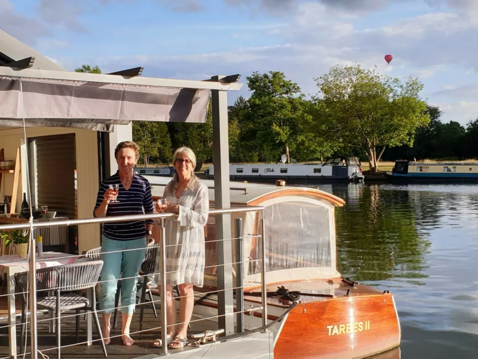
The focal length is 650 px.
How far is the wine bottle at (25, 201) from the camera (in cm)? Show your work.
Endpoints: (25, 192), (25, 211)
Real size ~ 27.7 cm
Size in the image = 211 - 192 = 19 px
Distance from the camera = focal length * real size / size in the image = 650 * 27.7 / 19 = 947.6 cm
